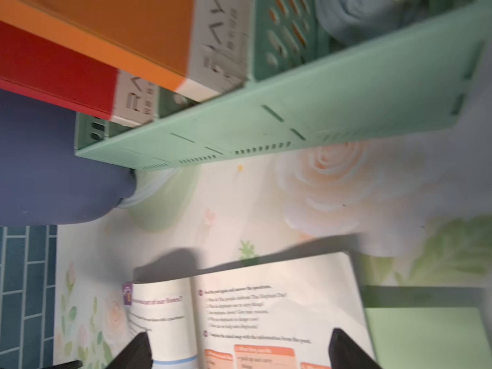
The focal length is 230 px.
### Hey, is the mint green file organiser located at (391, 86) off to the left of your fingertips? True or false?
False

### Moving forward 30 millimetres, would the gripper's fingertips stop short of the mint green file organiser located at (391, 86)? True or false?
True

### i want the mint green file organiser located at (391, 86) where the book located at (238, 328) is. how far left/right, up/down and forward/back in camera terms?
Left: 63 millimetres, then down: 153 millimetres, then forward: 111 millimetres

